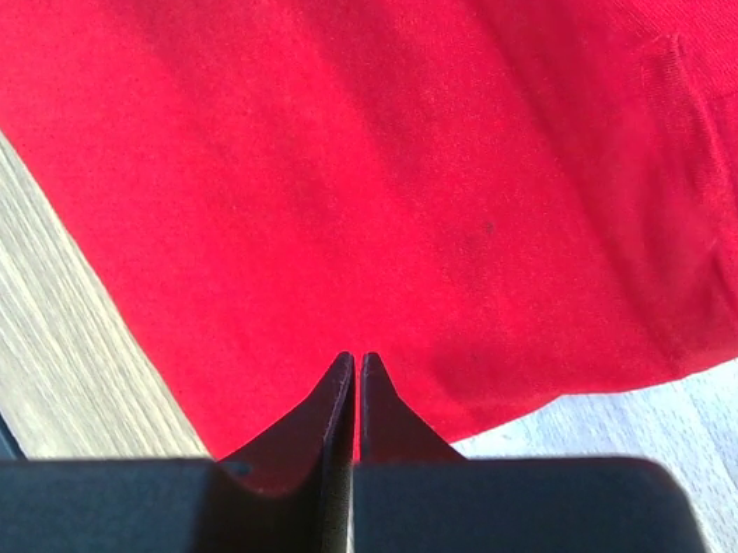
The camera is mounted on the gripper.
distance from the point at column 213, row 31 to the point at column 312, row 303 (millimeters)? Answer in JSON.
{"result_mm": 100}
Which one is less deep in the scene, the point at column 514, row 388 or the point at column 282, row 399? Answer in JSON.
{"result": "point at column 514, row 388"}
In three-dimensional space, how far apart are the point at column 567, row 328 and the point at column 514, row 388 (millimeters)? Answer in JSON.
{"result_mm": 28}
How far into the scene is the point at column 392, row 269, counting from the camera (millimeters)? Answer in JSON.
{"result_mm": 188}
